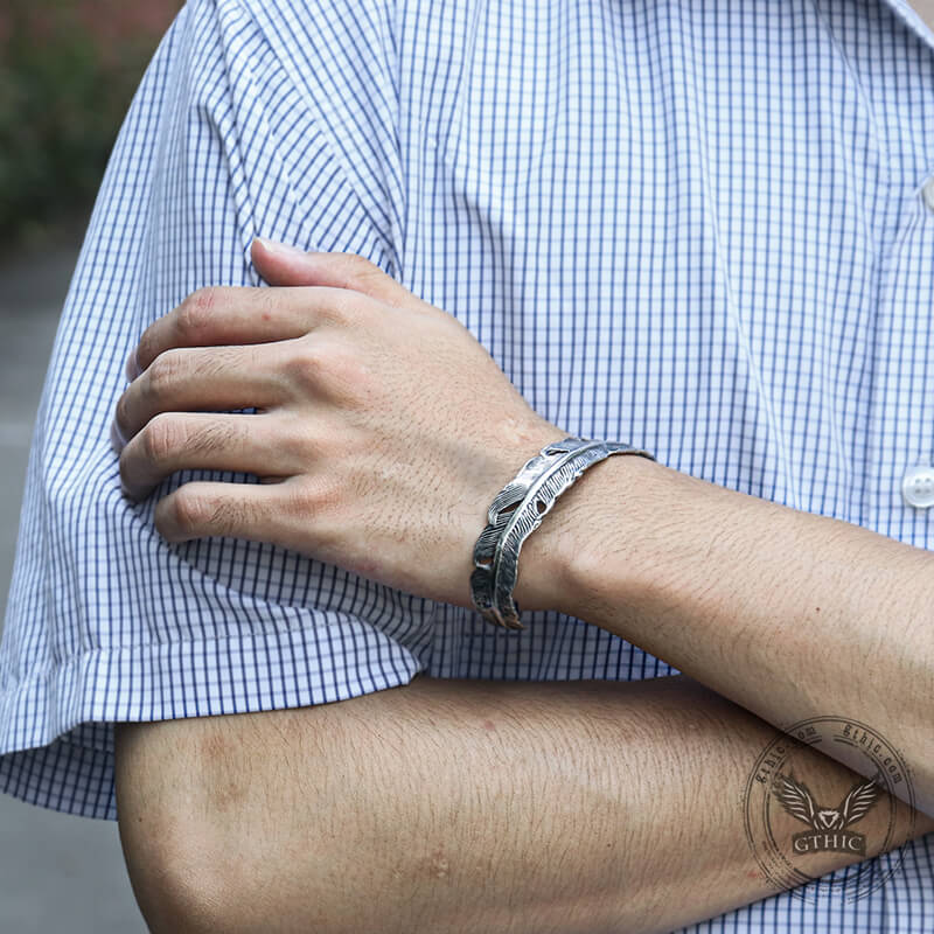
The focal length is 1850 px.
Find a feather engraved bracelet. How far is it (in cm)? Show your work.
Position in the image: (527, 518)
Edge pixels: (475, 605), (580, 439)
Size in pixels = √((580 - 475)² + (605 - 439)²) = 196 px
Real size ≈ 6.0 cm
Depth = focal length · real size / size in pixels = 1850 · 6.0 / 196 = 56.6 cm
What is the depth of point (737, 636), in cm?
56.1
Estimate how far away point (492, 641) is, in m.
0.628
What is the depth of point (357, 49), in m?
0.629
